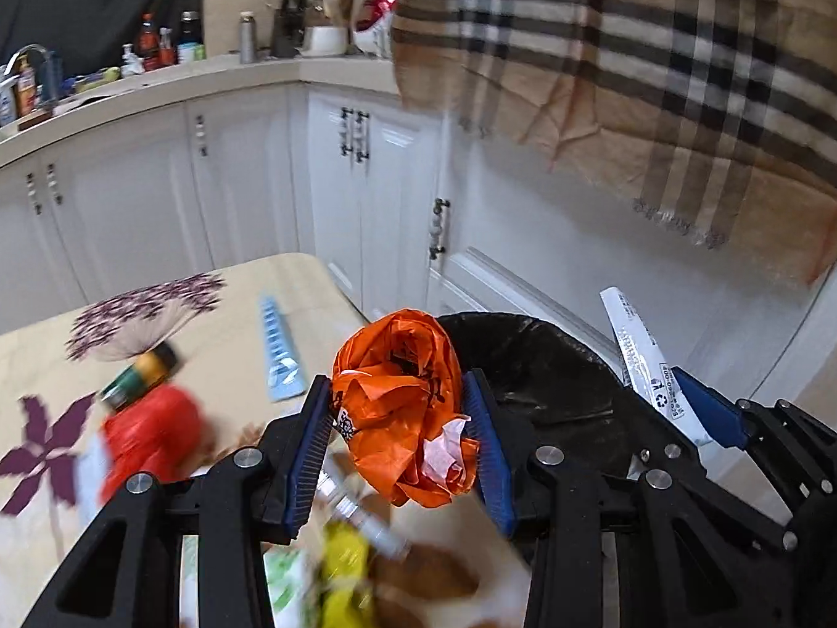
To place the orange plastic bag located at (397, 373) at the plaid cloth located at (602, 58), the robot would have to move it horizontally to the right in the image.
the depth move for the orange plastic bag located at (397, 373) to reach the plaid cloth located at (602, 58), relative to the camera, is farther
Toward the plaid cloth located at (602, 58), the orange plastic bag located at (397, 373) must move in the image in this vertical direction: up.
